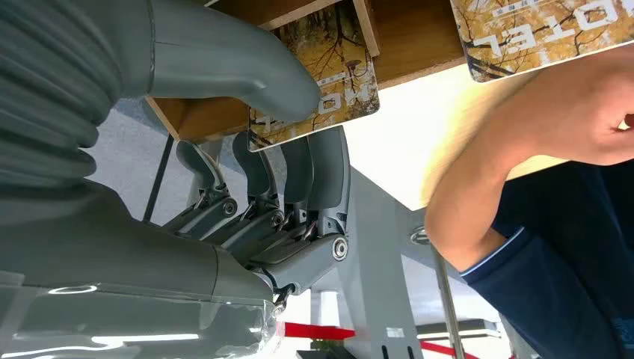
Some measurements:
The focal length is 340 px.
How far is the spot at pixel <549, 278> from me, looking through this camera? Answer in mm. Answer: 369
